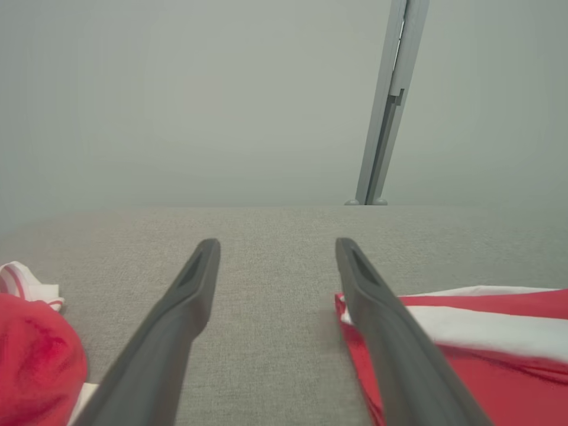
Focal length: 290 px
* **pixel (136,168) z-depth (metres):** 0.651
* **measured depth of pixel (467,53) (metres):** 0.602
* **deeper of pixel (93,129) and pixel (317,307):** pixel (93,129)
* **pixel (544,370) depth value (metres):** 0.184
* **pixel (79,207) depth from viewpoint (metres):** 0.679
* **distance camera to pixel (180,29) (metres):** 0.540
